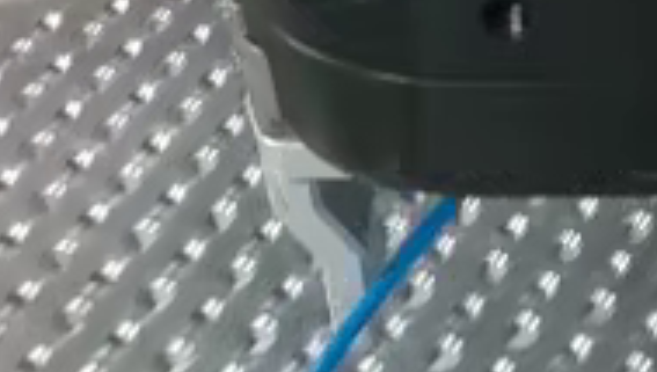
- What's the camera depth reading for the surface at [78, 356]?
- ~10.1 inches.
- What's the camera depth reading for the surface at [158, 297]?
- ~10.5 inches.
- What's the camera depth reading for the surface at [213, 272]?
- ~10.6 inches.
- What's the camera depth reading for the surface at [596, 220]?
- ~10.6 inches.
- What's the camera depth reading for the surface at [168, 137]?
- ~11.9 inches.
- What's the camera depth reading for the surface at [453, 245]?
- ~10.5 inches.
